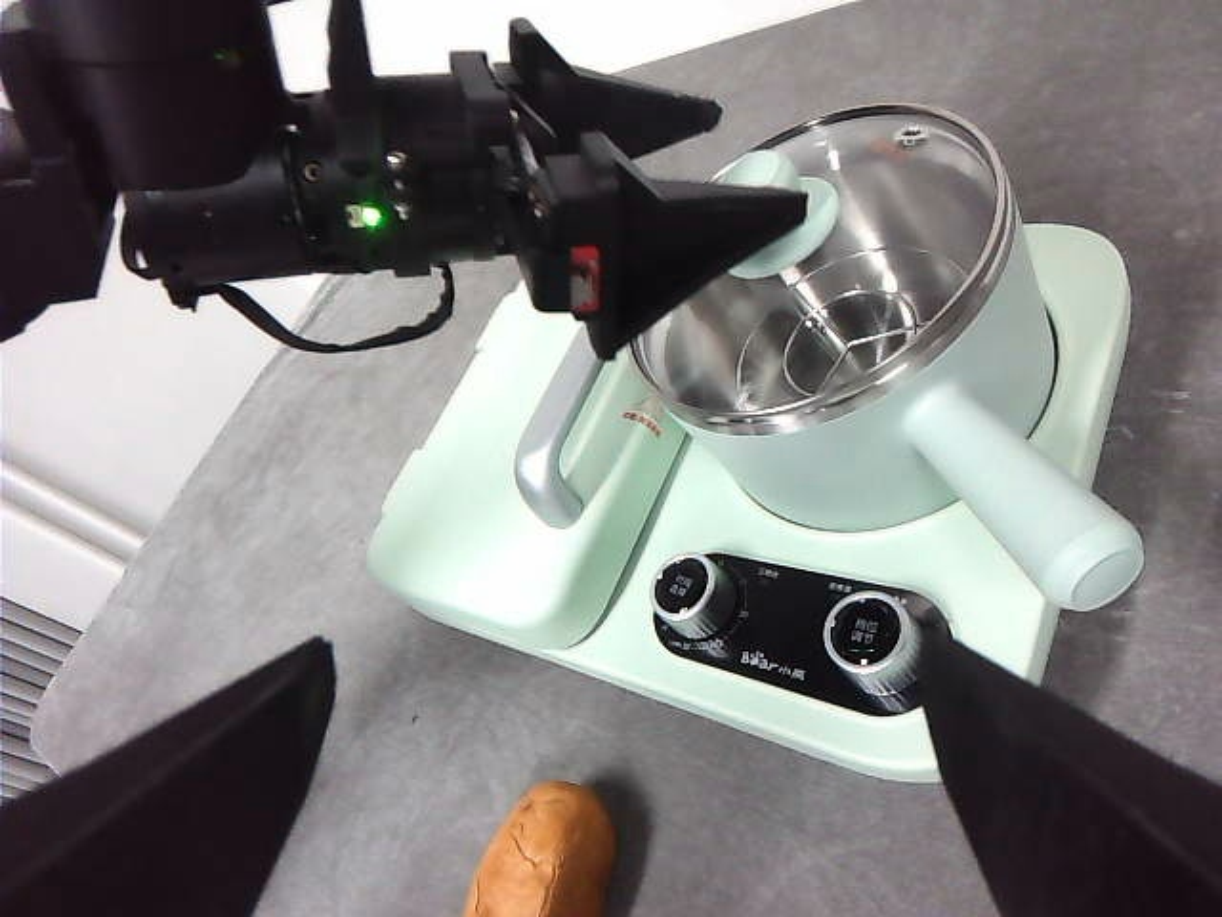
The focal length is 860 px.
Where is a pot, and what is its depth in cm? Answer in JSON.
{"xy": [892, 425], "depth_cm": 30.3}
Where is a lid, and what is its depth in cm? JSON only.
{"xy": [778, 352], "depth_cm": 36.8}
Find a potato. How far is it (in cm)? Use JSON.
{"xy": [545, 868], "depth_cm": 36.9}
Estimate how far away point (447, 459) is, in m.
0.50
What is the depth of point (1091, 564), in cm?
24.2
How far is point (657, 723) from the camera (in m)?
0.43
